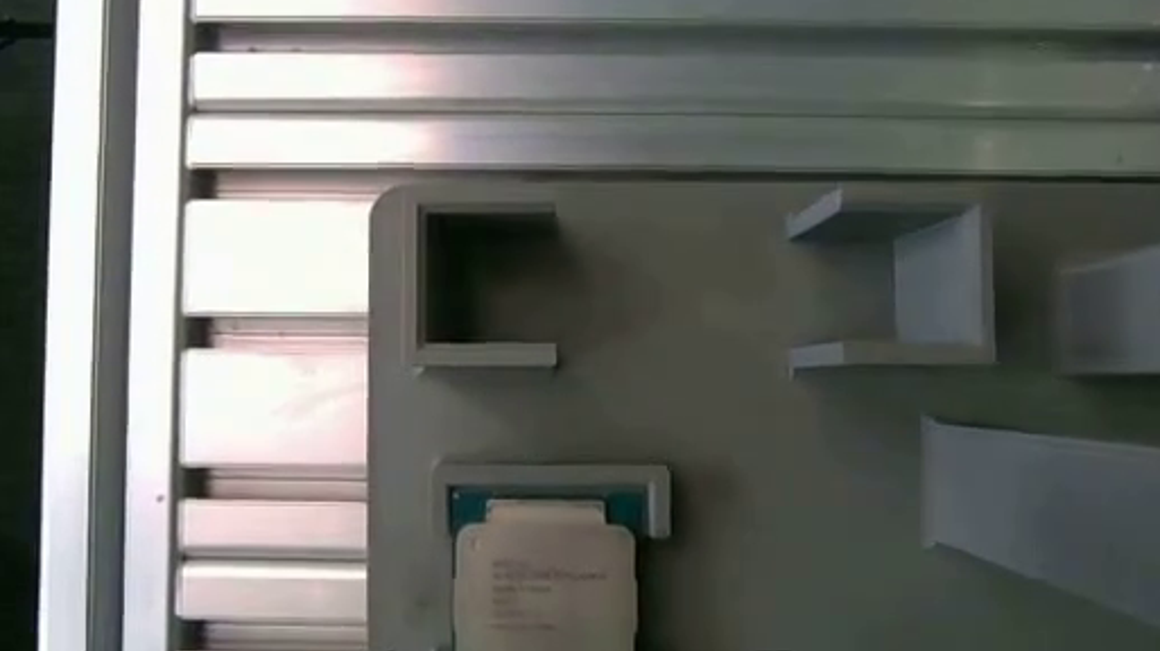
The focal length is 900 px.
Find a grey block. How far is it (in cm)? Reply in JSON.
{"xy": [1158, 308], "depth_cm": 19.5}
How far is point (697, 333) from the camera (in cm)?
23.0
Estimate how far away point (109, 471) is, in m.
0.239
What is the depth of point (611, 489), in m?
0.217
